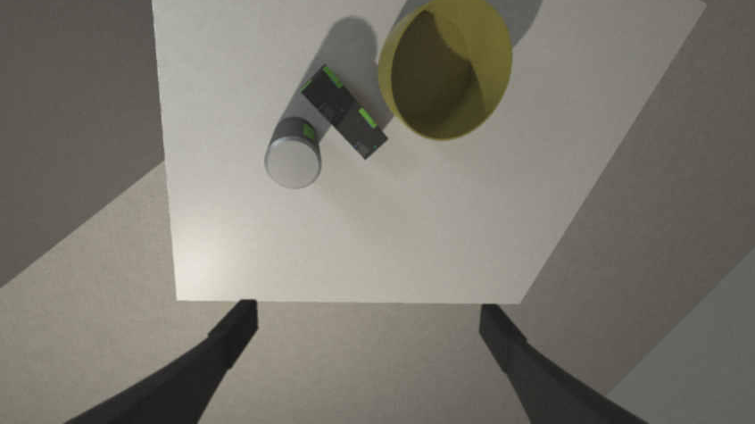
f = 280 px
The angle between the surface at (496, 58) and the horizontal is 88 deg.
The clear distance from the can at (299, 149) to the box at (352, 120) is 25 mm.
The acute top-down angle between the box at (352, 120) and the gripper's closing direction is 48 deg.
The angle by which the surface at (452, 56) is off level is 0 deg.
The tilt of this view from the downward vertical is 32 deg.
